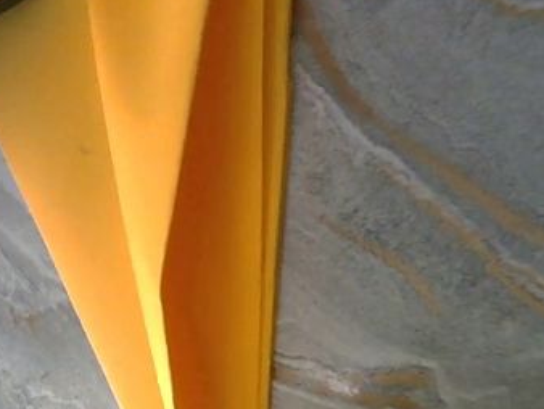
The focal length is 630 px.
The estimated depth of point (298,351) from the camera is 8.3 cm.
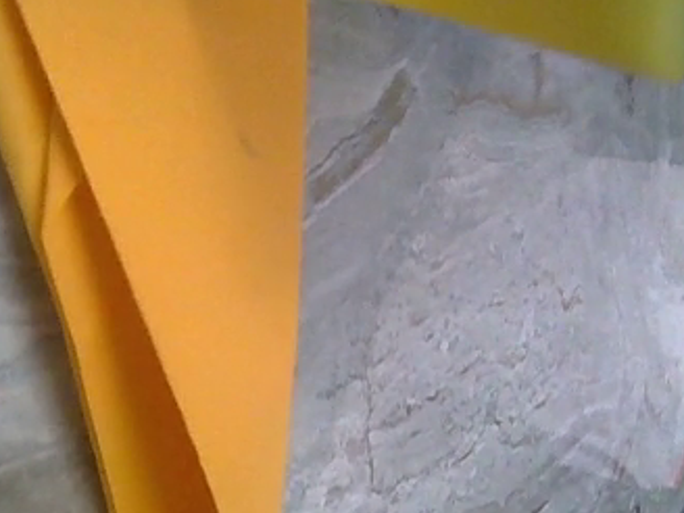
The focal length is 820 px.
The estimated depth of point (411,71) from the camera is 10.8 cm.
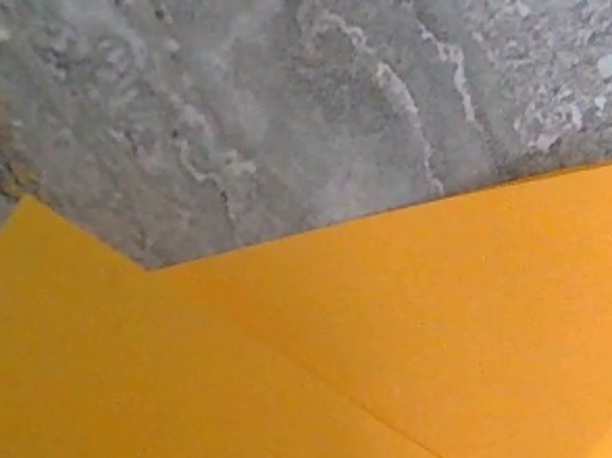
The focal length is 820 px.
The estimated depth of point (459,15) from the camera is 8.7 cm.
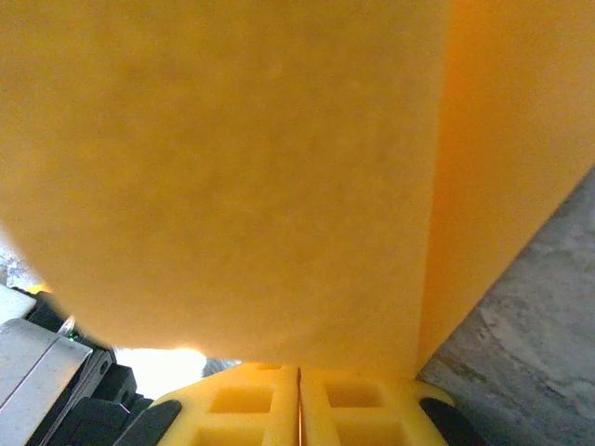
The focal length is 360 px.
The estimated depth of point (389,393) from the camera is 6.6 cm.
